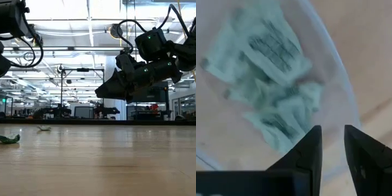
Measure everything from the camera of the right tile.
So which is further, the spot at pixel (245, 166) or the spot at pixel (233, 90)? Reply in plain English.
That's the spot at pixel (245, 166).
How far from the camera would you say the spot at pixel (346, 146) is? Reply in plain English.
Roughly 96 millimeters from the viewpoint.
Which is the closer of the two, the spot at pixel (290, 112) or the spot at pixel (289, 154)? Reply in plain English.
Looks like the spot at pixel (289, 154).
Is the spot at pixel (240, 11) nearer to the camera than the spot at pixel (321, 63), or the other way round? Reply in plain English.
The closer one is the spot at pixel (240, 11).
